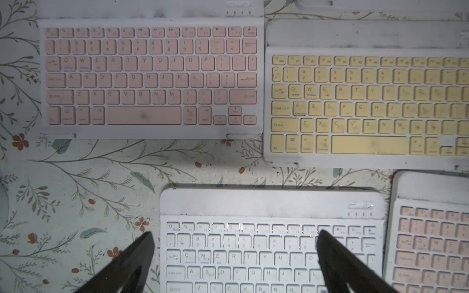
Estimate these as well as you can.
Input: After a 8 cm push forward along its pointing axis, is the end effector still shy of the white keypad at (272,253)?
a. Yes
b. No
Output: b.
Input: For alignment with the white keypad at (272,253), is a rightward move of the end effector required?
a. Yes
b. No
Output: a.
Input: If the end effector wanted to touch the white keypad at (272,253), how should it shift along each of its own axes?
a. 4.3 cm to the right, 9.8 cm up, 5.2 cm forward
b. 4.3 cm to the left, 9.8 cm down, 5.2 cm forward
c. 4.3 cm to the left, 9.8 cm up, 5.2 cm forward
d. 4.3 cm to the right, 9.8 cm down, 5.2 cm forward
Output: d.
